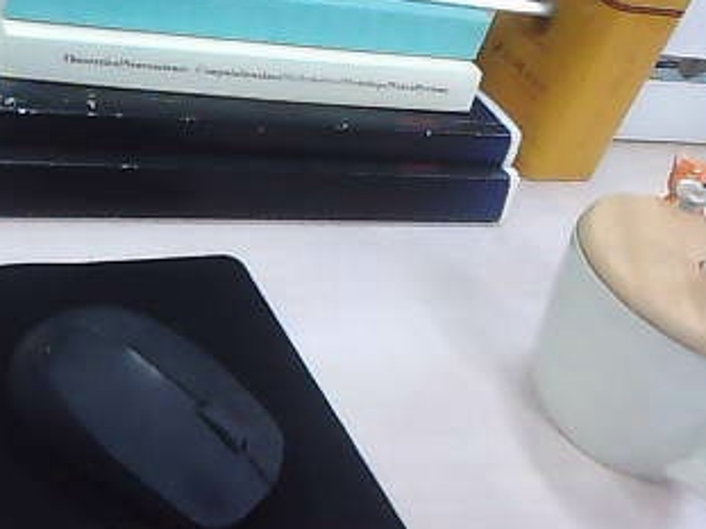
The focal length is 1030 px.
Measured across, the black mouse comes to 5.4 cm.
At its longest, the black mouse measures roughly 9.5 cm.
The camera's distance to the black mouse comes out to 32.8 cm.
